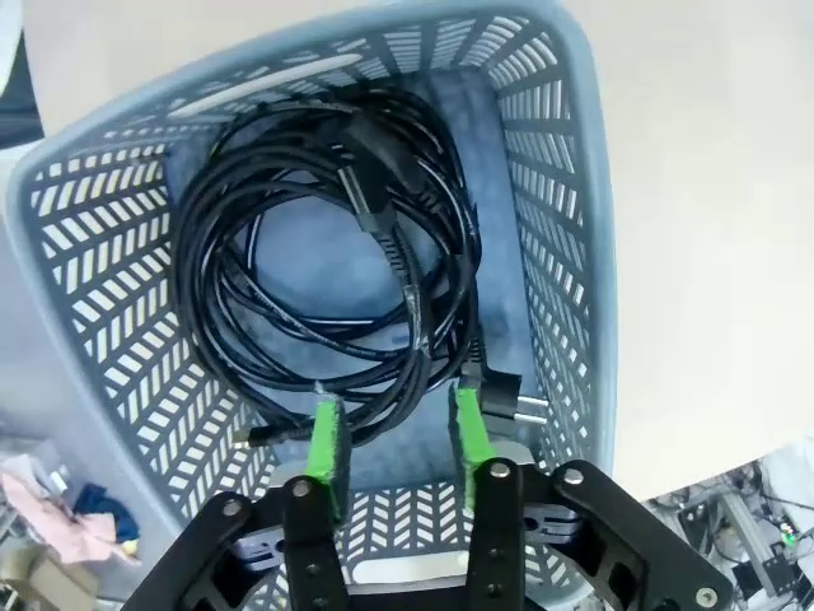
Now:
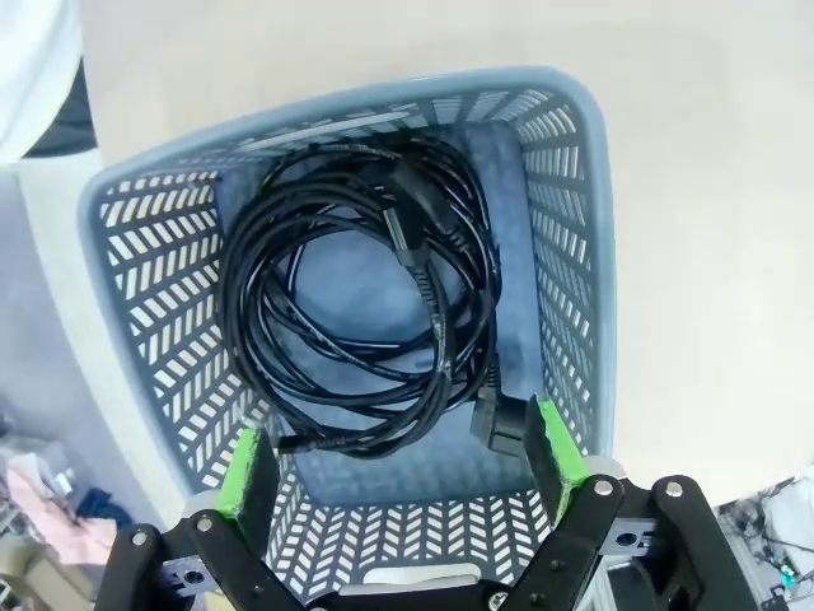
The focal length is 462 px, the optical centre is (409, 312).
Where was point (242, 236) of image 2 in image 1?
[191, 209]
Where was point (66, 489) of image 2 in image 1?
[61, 487]
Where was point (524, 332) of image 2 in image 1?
[509, 300]
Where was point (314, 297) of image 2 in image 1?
[277, 273]
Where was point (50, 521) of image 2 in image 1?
[48, 521]
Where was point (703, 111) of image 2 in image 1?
[694, 53]
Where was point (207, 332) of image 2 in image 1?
[163, 321]
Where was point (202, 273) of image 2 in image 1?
[153, 256]
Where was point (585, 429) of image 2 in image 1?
[583, 407]
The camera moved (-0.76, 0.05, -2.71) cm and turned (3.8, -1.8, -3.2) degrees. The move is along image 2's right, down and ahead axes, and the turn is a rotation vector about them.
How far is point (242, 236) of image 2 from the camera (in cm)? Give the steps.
Match in image 1: (191, 209)
Lens distortion: too large to triangulate
Estimated depth ≈ 25.2 cm
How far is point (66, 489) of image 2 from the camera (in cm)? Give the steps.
Match in image 1: (61, 487)
Lens distortion: too large to triangulate
Estimated depth ≈ 174.9 cm
